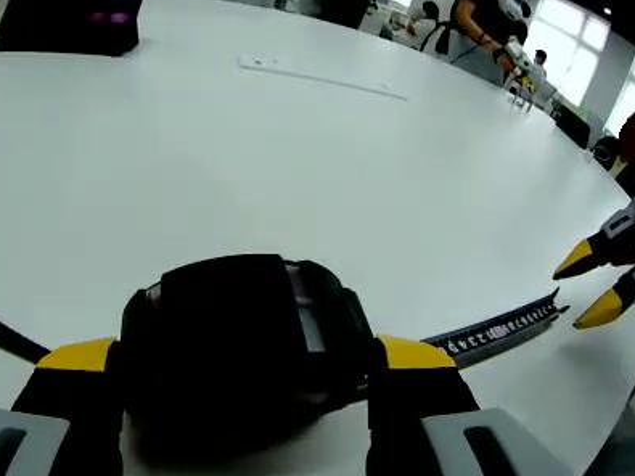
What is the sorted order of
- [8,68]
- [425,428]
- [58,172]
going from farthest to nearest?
[8,68], [58,172], [425,428]

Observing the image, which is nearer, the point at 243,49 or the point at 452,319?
the point at 452,319

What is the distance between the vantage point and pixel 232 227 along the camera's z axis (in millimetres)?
218

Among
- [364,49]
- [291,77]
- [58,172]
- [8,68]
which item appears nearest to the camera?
[58,172]

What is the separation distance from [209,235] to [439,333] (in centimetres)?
16.5

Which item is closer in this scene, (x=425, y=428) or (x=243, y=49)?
(x=425, y=428)

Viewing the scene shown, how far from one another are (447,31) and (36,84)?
163.9cm

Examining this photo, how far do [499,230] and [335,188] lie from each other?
20.0cm

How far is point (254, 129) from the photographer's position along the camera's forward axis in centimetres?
31.2

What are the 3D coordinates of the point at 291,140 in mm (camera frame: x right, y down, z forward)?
(-24, -94, 319)

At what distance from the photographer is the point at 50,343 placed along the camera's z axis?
122 mm

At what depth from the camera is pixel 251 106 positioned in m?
0.344

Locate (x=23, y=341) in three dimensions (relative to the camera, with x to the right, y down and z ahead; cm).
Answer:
(-13.1, 5.6, 10.9)

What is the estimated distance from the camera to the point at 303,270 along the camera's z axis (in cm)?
10.1

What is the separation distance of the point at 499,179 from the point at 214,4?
80.3 cm

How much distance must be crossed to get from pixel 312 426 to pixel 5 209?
22.4 centimetres

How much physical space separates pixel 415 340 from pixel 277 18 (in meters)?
0.865

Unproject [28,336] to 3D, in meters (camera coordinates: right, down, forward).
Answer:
(-0.135, 0.056, 0.117)

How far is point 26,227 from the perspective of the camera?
0.498 feet

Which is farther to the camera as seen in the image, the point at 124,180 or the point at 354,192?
the point at 354,192

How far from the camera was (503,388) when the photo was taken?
7.82 inches

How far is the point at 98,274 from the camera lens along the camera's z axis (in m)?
0.158

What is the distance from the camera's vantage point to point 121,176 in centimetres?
21.1
